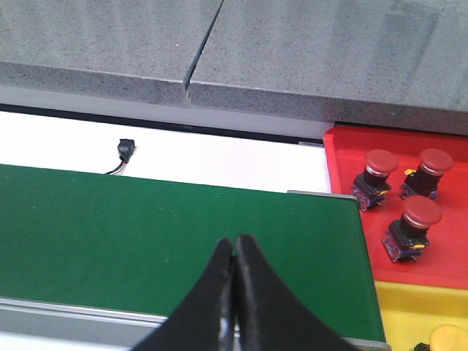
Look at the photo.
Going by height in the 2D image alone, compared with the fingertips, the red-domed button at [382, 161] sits higher.
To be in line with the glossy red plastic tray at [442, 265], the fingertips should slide 23 cm right.
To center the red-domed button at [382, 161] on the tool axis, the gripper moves 17 cm right and 7 cm down.
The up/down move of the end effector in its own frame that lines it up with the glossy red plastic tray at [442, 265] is 18 cm down.
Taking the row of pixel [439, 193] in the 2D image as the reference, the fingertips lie below it.
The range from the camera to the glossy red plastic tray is 41 cm.
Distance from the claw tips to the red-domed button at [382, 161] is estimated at 36 cm.
